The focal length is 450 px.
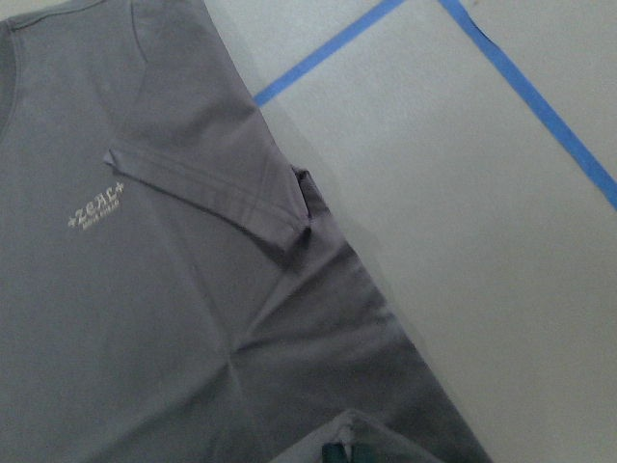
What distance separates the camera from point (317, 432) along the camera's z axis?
197mm

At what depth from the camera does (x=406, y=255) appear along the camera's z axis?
10.96 inches

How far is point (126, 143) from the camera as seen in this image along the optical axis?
338mm

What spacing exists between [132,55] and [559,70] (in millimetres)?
307

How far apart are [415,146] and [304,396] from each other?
0.172 meters

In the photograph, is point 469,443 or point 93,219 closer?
point 469,443

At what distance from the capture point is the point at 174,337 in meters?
0.296

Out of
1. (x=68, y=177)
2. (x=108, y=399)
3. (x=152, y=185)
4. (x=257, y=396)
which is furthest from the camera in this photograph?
(x=68, y=177)

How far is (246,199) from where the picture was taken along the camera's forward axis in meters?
0.302

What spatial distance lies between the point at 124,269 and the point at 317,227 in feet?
0.467

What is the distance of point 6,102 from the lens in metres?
0.381

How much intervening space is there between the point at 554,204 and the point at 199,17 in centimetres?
28.7

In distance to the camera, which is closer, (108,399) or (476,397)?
(476,397)

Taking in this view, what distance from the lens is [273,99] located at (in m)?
0.319

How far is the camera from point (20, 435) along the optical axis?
0.299 metres

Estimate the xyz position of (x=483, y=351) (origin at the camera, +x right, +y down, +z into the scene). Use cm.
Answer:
(10.1, 7.0, 25.8)

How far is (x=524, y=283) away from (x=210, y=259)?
0.198 m

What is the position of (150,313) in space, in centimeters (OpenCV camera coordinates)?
(-10.9, 5.7, 30.5)

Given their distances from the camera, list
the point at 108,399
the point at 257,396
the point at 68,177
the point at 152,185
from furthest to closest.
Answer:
the point at 68,177 → the point at 152,185 → the point at 108,399 → the point at 257,396

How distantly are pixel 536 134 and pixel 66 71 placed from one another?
1.188 ft

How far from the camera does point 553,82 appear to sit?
0.896 feet

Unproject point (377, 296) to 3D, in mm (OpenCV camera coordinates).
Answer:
(41, 41, 273)

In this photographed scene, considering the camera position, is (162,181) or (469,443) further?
(162,181)
